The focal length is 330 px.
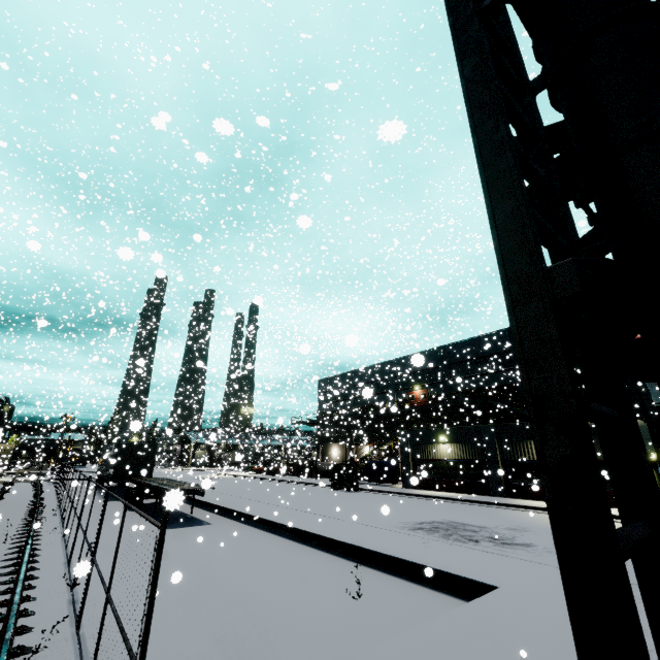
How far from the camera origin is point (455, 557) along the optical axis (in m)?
9.14

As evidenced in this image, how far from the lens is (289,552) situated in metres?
11.3

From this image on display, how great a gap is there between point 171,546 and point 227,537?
2.12 metres

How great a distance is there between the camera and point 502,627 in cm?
536

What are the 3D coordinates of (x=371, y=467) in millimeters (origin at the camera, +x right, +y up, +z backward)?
(4165, -13728, -32906)

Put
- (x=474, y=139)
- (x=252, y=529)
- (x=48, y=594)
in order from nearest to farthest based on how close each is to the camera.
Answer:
(x=474, y=139), (x=48, y=594), (x=252, y=529)

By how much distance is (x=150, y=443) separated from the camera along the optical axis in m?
25.8

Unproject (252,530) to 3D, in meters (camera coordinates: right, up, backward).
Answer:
(-3.42, -8.82, -14.52)

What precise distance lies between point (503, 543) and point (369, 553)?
537 centimetres

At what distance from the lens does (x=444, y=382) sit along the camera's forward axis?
1484 inches

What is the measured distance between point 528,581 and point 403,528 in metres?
7.39

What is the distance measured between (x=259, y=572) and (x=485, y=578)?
5.90 m

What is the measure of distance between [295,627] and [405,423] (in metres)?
36.4

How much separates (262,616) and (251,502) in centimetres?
1399

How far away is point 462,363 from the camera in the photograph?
121ft

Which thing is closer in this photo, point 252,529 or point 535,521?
point 252,529

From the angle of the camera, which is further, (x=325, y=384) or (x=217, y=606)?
(x=325, y=384)

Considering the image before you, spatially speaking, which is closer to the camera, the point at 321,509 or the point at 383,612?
the point at 383,612

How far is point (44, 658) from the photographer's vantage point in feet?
14.9

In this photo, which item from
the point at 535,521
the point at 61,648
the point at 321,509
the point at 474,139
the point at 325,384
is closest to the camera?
the point at 474,139

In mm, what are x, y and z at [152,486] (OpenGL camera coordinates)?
(-9476, -8322, -17578)

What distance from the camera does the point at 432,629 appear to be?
5301mm

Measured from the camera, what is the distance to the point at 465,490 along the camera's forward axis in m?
25.4
